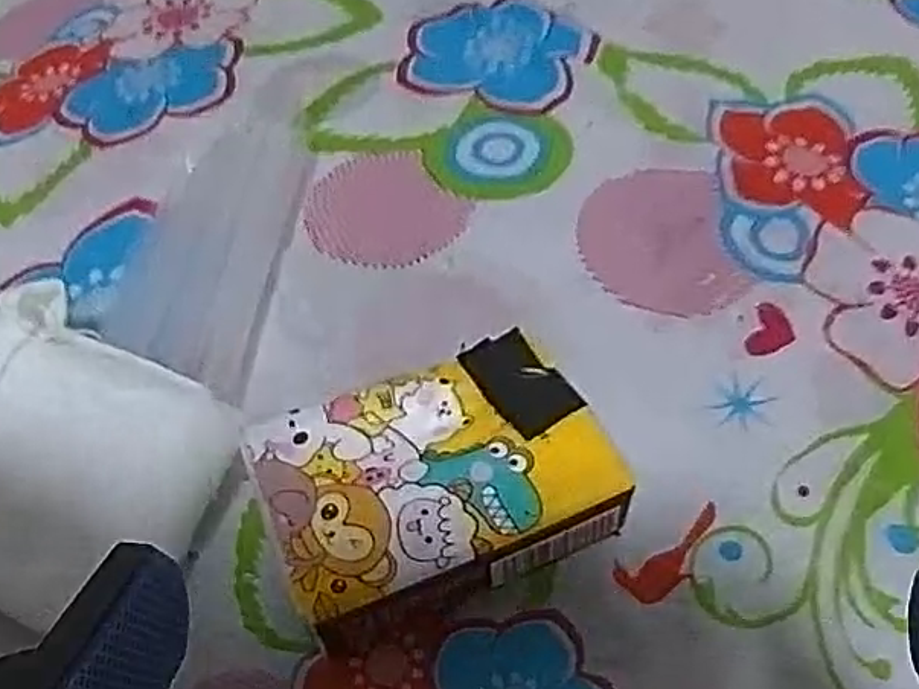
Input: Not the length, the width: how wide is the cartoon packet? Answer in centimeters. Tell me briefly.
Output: Roughly 7.3 cm.
